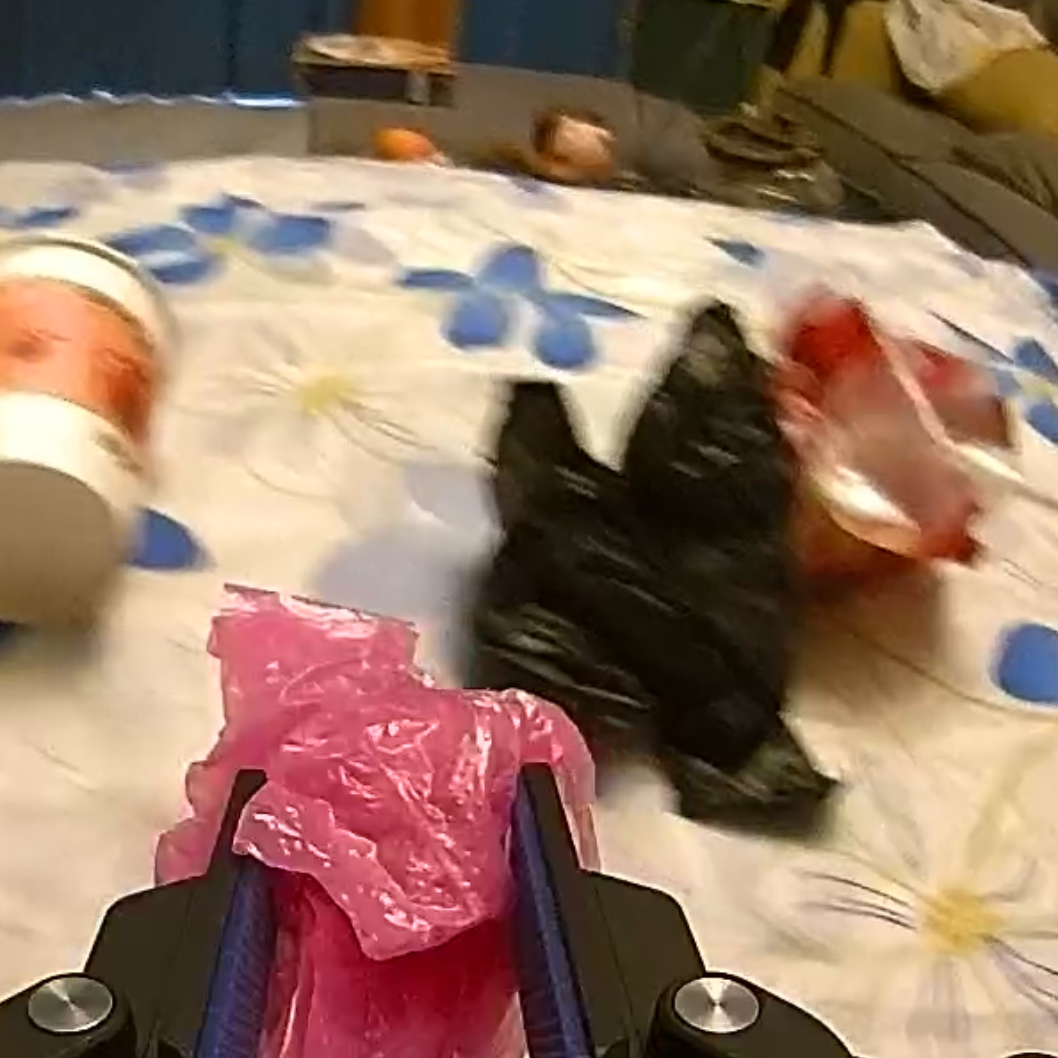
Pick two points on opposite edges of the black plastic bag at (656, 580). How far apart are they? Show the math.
Actual size: about 7.6 cm
Opposite edges: (466, 605), (797, 563)
Apparent size = sqrt((797 - 466)^2 + (605 - 563)^2) = 334 px
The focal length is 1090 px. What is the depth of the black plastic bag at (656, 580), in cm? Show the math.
Distance from the camera = focal length * actual size / apparent size = 1090 * 7.6 / 334 = 24.8 cm
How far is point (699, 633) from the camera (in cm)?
22.5
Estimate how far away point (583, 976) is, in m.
0.079
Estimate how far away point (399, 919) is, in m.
0.093
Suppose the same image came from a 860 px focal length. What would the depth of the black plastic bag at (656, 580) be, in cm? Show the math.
Distance from the camera = focal length * actual size / apparent size = 860 * 7.6 / 334 = 19.6 cm
